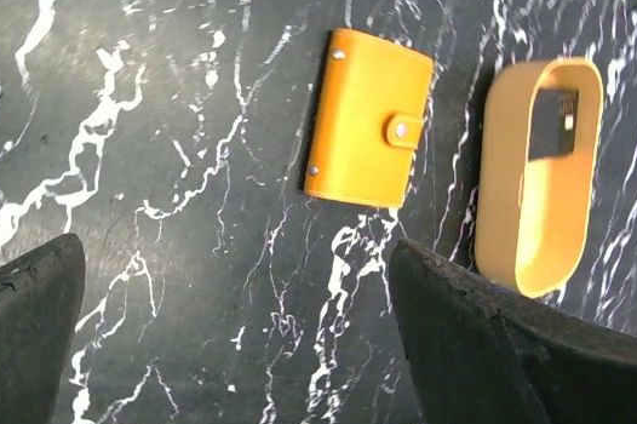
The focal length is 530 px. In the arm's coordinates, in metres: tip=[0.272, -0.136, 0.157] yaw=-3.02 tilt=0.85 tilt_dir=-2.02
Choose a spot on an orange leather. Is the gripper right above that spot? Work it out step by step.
Orange leather: pixel (368, 126)
Going straight down, the gripper lands at: (93, 173)
Error right in the picture ≈ 0.168 m
Error up in the picture ≈ 0.019 m
Picture right, in the arm's axes = (cos(yaw), sin(yaw)) = (cos(-3.02), sin(-3.02)) = (-0.993, -0.121)
Picture up, in the arm's axes = (-sin(yaw), cos(yaw)) = (0.121, -0.993)
Move = error right · picture right + error up · picture up = 0.168 · (-0.993, -0.121) + 0.019 · (0.121, -0.993) = (-0.165, -0.039) m
Goal = tip + move = (0.272, -0.136) + (-0.165, -0.039) = (0.107, -0.175) m
Distance to move = √((-0.165)² + (-0.039)²) = 0.170 m
Lined up (within 0.02 m)? 0.170 ≥ 0.02, so no
